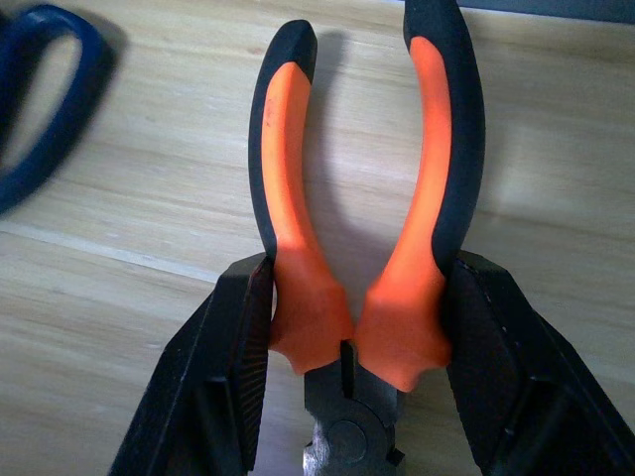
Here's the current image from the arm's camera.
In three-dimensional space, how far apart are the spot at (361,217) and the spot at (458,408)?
0.05 metres
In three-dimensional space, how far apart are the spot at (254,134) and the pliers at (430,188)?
0.05 metres
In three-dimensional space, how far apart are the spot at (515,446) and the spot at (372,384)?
0.03 metres
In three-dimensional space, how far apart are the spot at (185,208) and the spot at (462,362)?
0.09 metres
